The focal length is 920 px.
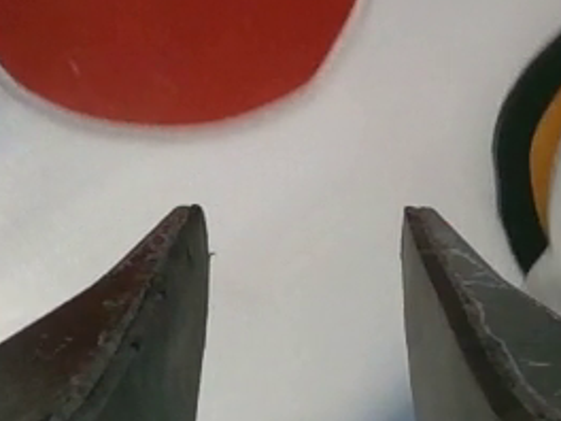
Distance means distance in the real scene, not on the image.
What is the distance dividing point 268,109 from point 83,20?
0.044m

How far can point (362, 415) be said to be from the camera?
241mm

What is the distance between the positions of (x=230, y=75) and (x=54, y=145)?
1.62 inches

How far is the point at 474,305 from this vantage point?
0.326 feet

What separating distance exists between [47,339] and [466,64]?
5.38 inches

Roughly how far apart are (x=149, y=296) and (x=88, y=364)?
0.019 metres

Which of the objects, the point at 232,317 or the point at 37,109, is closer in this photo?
the point at 37,109

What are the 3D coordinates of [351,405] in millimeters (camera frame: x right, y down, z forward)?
(18, 49, 239)

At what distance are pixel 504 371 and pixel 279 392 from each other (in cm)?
15.6

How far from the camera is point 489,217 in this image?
0.222 m

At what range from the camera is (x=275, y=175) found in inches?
8.24

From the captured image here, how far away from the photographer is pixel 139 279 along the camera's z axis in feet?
0.360

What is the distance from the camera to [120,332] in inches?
3.71

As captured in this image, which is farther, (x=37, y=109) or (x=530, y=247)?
(x=530, y=247)

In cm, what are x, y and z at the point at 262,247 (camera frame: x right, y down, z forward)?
(-0.4, 0.8, 21.7)

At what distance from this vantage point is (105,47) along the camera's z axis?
0.630ft

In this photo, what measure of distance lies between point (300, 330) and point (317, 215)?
3.1 centimetres

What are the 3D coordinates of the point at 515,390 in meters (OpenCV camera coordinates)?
(0.019, 0.015, 0.076)

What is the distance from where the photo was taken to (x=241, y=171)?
0.208 meters

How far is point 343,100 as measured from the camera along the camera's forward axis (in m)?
0.204
